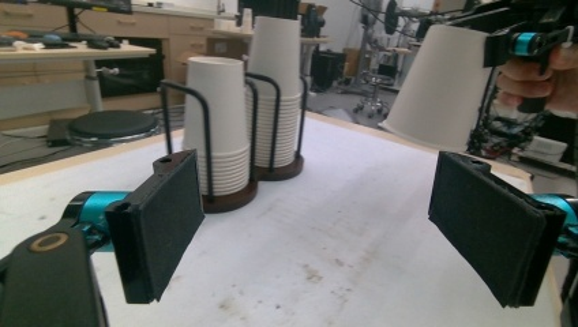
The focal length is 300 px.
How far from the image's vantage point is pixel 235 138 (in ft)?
1.02

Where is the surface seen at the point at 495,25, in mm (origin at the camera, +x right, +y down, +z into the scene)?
(182, -123, 259)

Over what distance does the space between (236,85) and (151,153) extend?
8.37 inches

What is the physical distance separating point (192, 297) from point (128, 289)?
0.17 m

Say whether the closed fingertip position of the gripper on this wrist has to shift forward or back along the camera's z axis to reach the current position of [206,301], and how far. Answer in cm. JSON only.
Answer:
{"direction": "forward", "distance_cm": 10.4}

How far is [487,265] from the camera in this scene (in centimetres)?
7.5

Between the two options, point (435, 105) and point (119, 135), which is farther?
point (119, 135)

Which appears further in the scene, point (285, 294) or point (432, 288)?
point (432, 288)

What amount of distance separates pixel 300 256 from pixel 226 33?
2.31m

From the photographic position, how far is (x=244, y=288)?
0.760 ft

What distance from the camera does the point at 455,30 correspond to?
221 mm

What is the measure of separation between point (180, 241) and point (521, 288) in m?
0.09

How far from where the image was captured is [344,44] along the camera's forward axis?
14.340 feet

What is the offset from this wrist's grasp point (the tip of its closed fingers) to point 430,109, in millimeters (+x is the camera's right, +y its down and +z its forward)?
(104, -51, 125)

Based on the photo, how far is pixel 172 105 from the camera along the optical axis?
9.207ft

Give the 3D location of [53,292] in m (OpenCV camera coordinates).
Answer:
(-0.038, 0.021, 0.048)

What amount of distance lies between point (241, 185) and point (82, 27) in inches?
93.78

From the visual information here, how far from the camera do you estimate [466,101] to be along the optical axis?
23.2 cm

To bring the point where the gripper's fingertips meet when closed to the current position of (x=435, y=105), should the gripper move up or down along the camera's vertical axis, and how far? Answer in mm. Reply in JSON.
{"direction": "up", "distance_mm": 54}

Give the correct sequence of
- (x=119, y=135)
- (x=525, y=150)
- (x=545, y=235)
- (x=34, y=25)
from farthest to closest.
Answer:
(x=525, y=150) > (x=34, y=25) > (x=119, y=135) > (x=545, y=235)

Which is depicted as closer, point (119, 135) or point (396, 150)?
point (396, 150)

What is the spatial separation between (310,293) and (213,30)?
2455 millimetres

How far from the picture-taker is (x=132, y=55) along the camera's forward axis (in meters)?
1.43

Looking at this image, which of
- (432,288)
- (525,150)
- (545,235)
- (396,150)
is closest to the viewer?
(545,235)

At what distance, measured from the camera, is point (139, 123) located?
1157mm

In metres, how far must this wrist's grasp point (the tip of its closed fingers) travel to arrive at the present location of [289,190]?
0.27

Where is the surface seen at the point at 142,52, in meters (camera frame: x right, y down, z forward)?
(-0.734, -0.556, 1.471)
